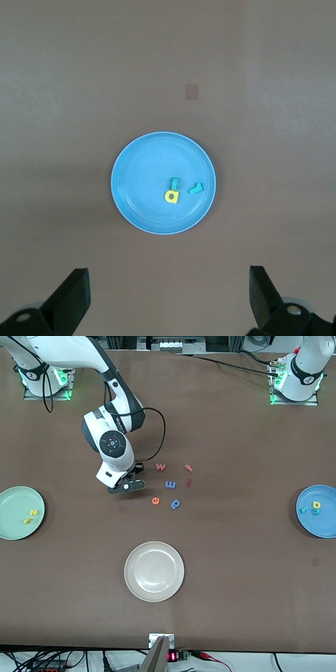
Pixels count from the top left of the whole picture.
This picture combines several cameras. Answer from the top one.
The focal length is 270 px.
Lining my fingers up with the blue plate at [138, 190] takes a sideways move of 0.088 metres left.
